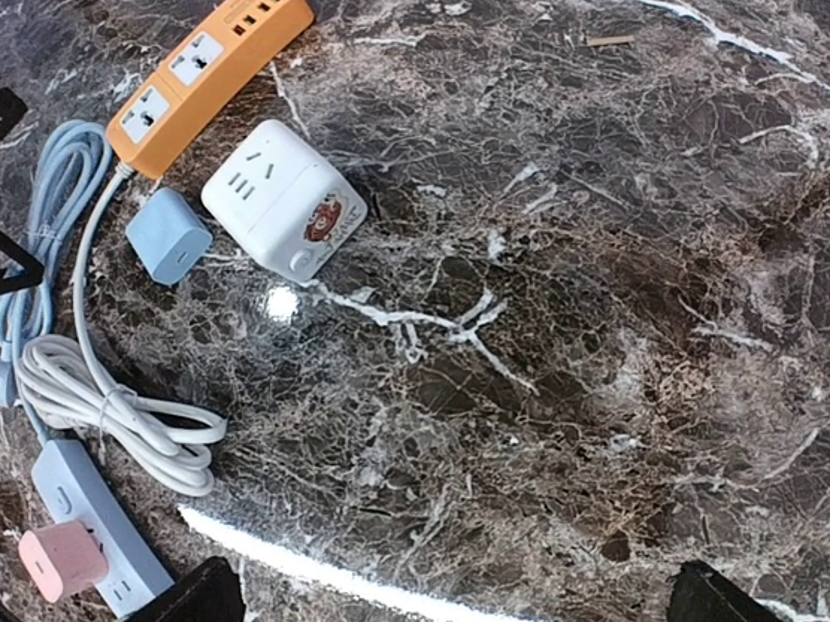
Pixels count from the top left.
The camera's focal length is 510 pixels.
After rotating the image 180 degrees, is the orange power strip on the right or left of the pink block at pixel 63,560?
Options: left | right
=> left
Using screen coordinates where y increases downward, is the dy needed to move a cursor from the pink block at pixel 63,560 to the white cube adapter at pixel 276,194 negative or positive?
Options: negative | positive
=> negative
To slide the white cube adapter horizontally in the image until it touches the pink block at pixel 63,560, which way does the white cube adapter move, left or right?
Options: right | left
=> left
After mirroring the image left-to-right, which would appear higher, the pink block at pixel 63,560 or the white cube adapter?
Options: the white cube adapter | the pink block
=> the white cube adapter
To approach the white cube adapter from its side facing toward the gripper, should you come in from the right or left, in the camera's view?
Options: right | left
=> right
